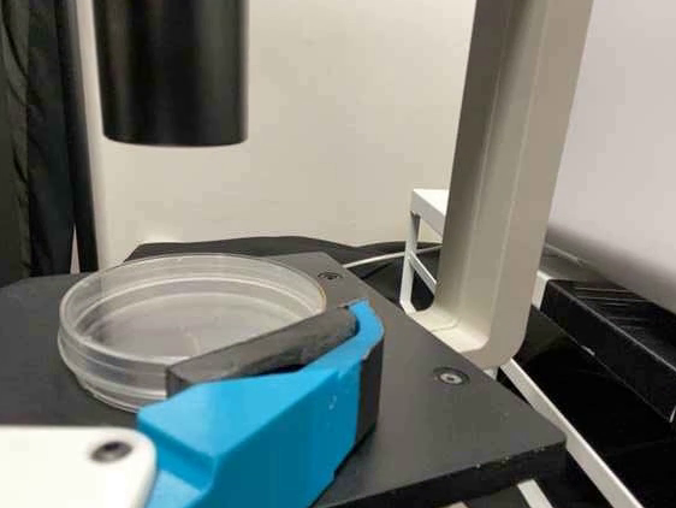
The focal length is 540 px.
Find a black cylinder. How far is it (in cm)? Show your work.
Position in the image: (171, 27)
Opposite edges: (98, 57), (245, 57)
Size in pixels = 245 - 98 = 147 px
True size ≈ 4.0 cm
Distance from the camera = focal length · true size / size in pixels = 540 · 4.0 / 147 = 14.7 cm
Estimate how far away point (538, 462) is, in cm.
14.9
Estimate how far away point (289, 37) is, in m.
0.739
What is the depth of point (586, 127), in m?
0.316
